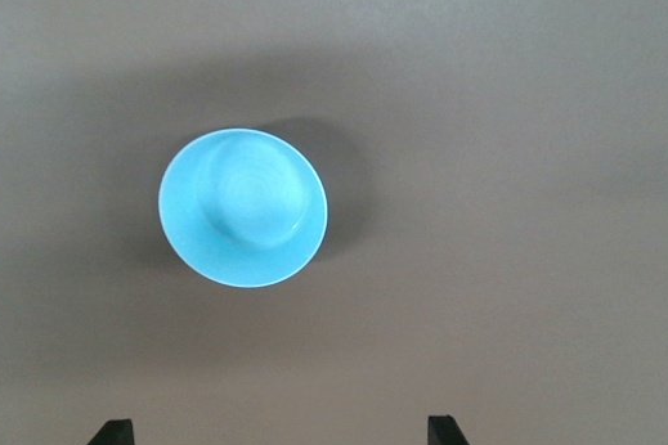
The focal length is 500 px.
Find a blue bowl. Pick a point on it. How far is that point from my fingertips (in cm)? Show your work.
Where the fingertips would meet: at (281, 426), depth ≈ 16.4 cm
Blue bowl: at (243, 211), depth ≈ 39.8 cm
Ahead = object depth − fingertip depth = 39.8 − 16.4 = 23.4 cm
Right of the fingertips ≈ -4.6 cm
Down from the fingertips ≈ -8.6 cm
Total distance = √(ahead² + right² + down²) = √(23.4² + (-4.6)² + (-8.6)²) = 25.4 cm
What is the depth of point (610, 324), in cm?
42.4
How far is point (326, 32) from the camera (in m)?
0.34
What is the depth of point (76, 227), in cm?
41.1
